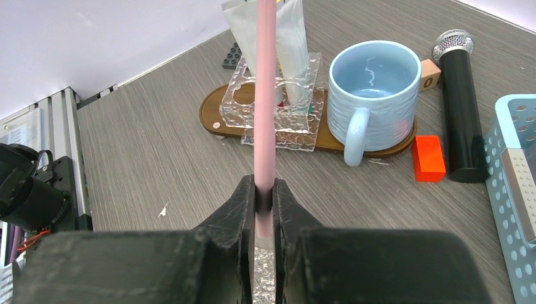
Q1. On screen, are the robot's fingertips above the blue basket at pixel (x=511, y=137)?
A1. No.

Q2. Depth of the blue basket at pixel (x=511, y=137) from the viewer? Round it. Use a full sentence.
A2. In this image, the depth of the blue basket at pixel (x=511, y=137) is roughly 24 centimeters.

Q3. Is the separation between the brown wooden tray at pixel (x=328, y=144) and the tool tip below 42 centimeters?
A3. yes

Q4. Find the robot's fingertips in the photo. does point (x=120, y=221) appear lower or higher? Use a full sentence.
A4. Point (x=120, y=221) is lower in the photo.

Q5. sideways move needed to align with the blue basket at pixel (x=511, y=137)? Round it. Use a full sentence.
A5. Seen from the wrist camera, the blue basket at pixel (x=511, y=137) is offset from the fingertips by 22 centimeters right.

